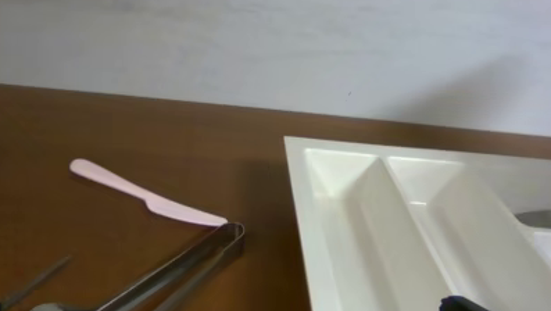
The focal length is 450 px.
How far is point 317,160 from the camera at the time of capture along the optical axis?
441mm

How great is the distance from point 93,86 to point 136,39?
95mm

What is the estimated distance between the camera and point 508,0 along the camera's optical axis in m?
0.585

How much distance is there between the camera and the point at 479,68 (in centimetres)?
62.3

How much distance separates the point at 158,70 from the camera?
604mm

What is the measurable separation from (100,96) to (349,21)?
344 mm

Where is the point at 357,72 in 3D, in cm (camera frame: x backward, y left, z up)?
(-61.9, -10.6, 11.0)

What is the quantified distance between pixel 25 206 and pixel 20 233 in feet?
0.126

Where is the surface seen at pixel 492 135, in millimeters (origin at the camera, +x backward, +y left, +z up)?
(-648, -292, 27)

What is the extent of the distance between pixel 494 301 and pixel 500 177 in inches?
5.59

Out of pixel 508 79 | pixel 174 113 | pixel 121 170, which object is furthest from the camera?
pixel 508 79

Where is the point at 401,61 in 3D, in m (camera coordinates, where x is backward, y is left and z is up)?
(-0.614, -0.163, 0.123)

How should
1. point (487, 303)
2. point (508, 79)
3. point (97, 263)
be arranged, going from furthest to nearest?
point (508, 79) → point (487, 303) → point (97, 263)

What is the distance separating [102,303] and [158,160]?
0.203 meters

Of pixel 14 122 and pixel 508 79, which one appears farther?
pixel 508 79

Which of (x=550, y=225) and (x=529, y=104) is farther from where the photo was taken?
(x=529, y=104)

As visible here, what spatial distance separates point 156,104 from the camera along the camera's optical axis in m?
0.599

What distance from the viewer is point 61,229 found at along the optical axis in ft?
1.154

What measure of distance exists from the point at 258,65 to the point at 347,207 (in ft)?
0.834

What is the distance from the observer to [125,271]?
0.323 meters

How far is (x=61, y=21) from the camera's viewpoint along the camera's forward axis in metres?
0.569

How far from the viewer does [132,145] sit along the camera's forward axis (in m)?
0.493

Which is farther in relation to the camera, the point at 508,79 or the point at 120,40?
the point at 508,79
